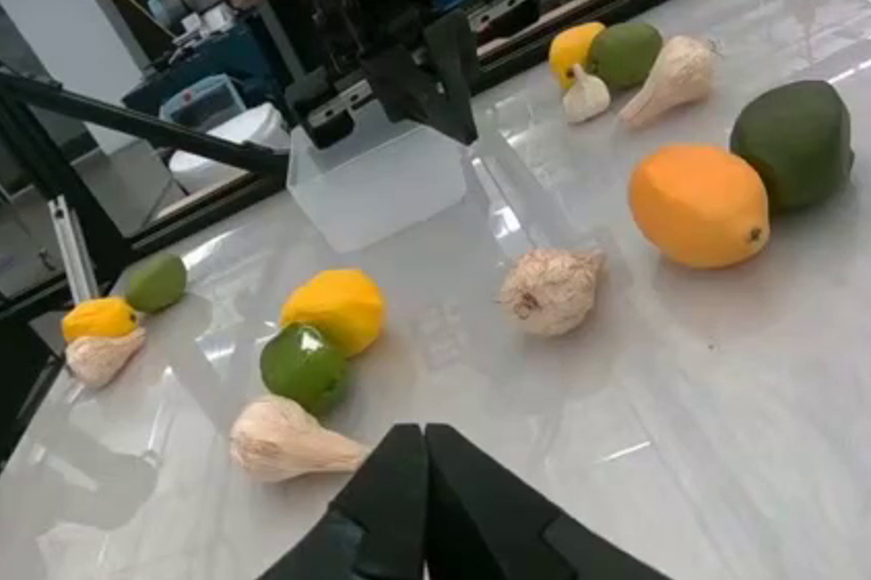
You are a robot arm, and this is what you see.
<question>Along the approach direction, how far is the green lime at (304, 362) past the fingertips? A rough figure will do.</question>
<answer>Roughly 22 cm.</answer>
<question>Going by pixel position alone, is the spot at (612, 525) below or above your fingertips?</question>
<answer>Below.</answer>
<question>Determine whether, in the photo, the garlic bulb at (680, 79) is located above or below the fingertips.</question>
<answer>Above.</answer>
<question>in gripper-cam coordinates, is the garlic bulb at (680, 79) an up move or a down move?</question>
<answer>Up.</answer>
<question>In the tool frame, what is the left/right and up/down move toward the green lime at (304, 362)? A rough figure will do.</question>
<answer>4 cm left; 8 cm down.</answer>
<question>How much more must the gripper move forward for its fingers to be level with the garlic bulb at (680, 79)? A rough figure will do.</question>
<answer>Roughly 37 cm.</answer>
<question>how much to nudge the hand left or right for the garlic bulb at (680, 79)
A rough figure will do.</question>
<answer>19 cm right.</answer>
